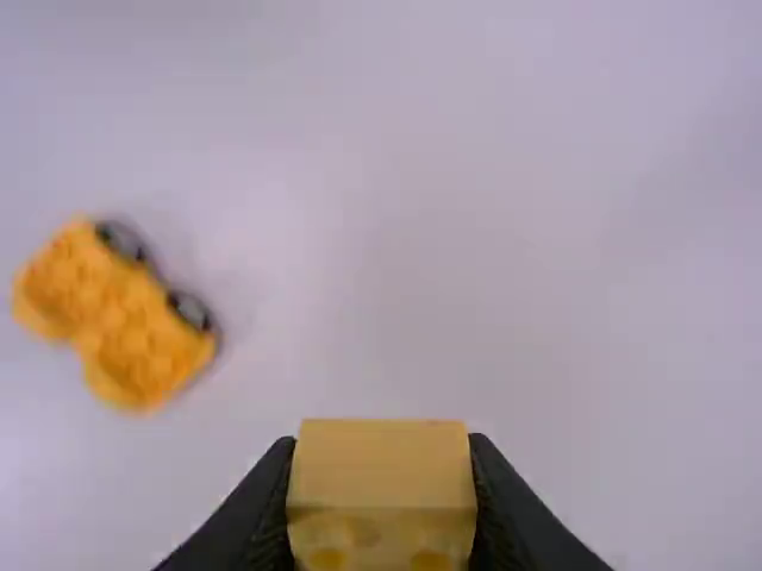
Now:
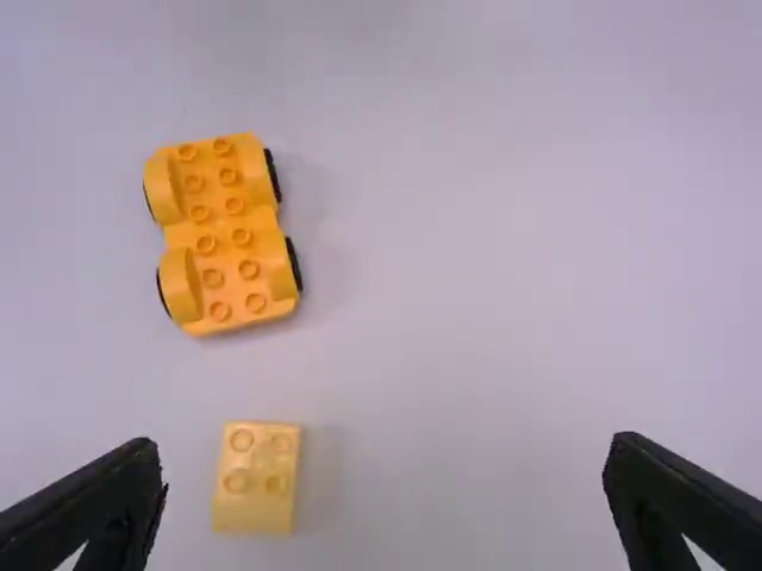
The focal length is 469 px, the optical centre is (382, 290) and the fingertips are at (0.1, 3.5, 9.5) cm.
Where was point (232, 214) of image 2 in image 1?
[112, 301]
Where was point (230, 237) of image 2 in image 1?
[125, 321]
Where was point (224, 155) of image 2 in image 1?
[68, 256]
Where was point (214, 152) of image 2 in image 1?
[60, 258]
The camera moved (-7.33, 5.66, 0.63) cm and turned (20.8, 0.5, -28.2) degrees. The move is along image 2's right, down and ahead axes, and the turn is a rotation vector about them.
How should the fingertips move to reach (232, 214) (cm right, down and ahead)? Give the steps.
In image 1: (112, 301)
Lens distortion: small
With the camera's turn undone = (112, 301) rotated by (-20.8, -0.5, 28.2) degrees = (86, 334)
Parallax in x = 86 − 232 = -146 px
Pixels from centre = 86 − 382 = -296 px
Depth = (focal length × move right − pixels from centre × move ahead) / parallax = (469 × (-7.33) − (-296) × 0.63) / (-146) = (-3437.77 − (-186.48)) / (-146) = -3251.29 / (-146) = 22.3 cm
Right of the camera = (x − centre x) × depth / focal length = (232 − 382) × 22.3 / 469 = -7.1 cm
Down from the camera = (y − centre y) × depth / focal length = (214 − 290) × 22.3 / 469 = -3.6 cm
From the fingertips = (right, down, depth) − fingertips = (-7.1, -3.6, 22.3) − (0.1, 3.5, 9.5) = (-7.2, -7.1, 12.8) cm
Between the fingers? no
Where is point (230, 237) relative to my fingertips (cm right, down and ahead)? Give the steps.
In image 1: (125, 321)
Lens distortion: small
With the camera's turn undone = (125, 321) rotated by (-20.8, -0.5, 28.2) degrees = (83, 358)
Parallax in x = 83 − 230 = -147 px
Pixels from centre = 83 − 382 = -299 px
Depth = (focal length × move right − pixels from centre × move ahead) / parallax = (469 × (-7.33) − (-299) × 0.63) / (-147) = (-3437.77 − (-188.37)) / (-147) = -3249.4 / (-147) = 22.1 cm
Right of the camera = (x − centre x) × depth / focal length = (230 − 382) × 22.1 / 469 = -7.2 cm
Down from the camera = (y − centre y) × depth / focal length = (237 − 290) × 22.1 / 469 = -2.5 cm
From the fingertips = (right, down, depth) − fingertips = (-7.2, -2.5, 22.1) − (0.1, 3.5, 9.5) = (-7.3, -6.0, 12.6) cm
Between the fingers? no
